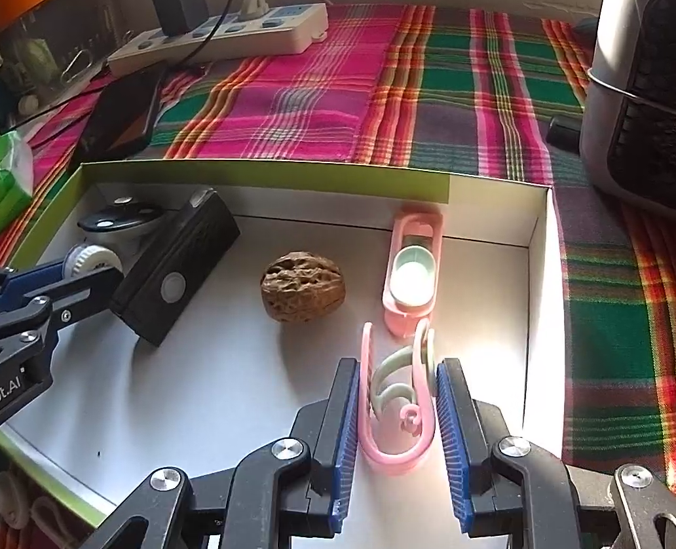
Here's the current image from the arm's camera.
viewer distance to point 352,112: 233 mm
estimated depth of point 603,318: 131 mm
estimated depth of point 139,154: 249 mm
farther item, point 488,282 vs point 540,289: point 488,282
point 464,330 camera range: 138 mm
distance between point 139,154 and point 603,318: 288 mm
